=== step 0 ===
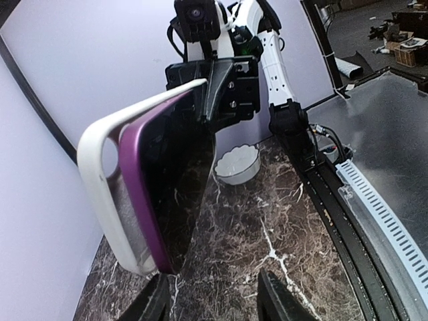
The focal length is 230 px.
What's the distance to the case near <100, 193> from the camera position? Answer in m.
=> It's roughly 0.075 metres from the lens.
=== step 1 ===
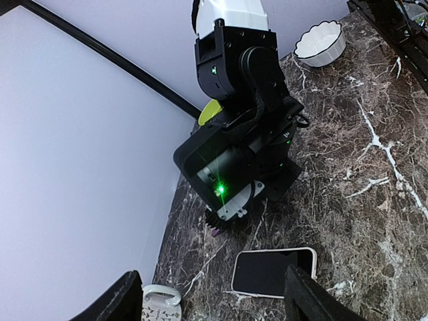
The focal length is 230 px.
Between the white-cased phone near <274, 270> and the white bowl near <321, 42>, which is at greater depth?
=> The white bowl sits farther back.
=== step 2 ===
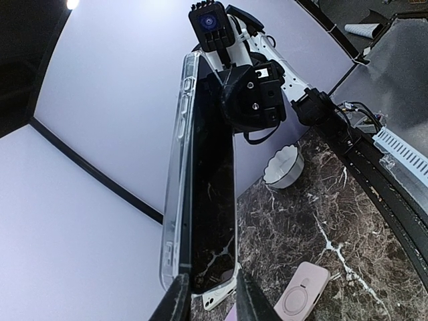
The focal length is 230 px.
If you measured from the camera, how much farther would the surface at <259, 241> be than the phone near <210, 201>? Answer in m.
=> About 0.437 metres.
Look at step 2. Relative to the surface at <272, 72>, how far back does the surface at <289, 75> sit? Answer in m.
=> by 0.267 metres
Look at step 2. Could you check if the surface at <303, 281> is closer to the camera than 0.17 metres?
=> No
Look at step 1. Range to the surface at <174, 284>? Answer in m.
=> The depth is 0.494 metres.
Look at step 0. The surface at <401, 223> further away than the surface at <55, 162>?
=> No
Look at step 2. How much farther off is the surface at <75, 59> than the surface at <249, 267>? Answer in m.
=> Something like 0.202 metres.
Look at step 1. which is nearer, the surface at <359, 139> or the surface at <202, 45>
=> The surface at <202, 45> is in front.
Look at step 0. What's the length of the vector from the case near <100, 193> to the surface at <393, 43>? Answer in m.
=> Straight line: 3.624 metres.
